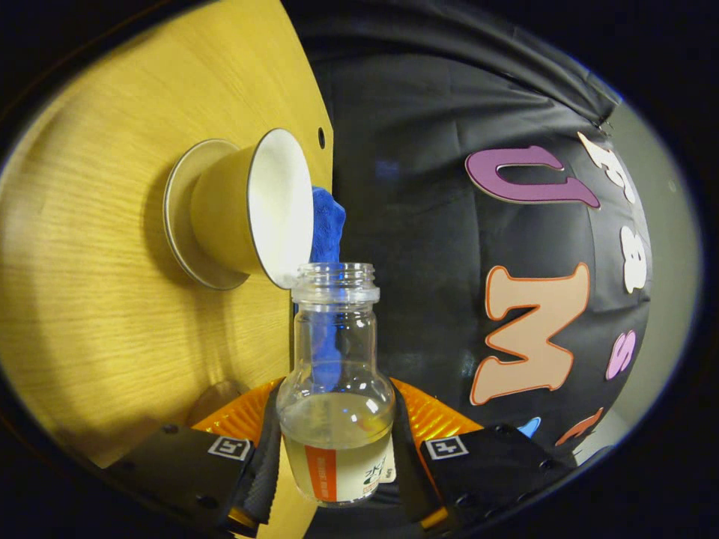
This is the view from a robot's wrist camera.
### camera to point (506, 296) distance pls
45.3 cm.

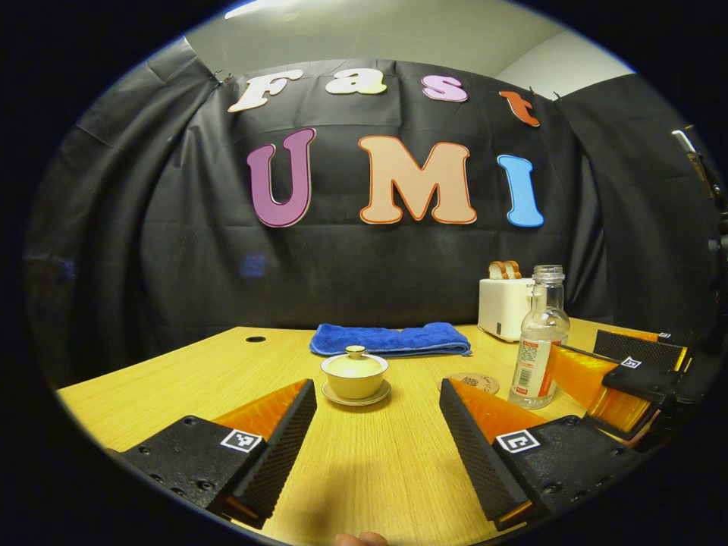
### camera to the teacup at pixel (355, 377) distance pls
25.4 cm.

